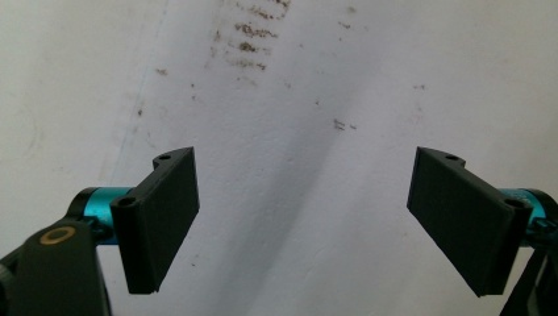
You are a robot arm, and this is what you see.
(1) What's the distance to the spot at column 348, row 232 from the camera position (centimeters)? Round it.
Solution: ~20 cm
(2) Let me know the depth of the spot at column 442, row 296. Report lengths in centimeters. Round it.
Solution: ~21 cm
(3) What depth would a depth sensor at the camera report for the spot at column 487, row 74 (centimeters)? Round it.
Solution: ~19 cm
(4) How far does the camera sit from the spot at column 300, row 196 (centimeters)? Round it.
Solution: ~20 cm
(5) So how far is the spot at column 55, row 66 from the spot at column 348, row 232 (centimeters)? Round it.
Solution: ~23 cm
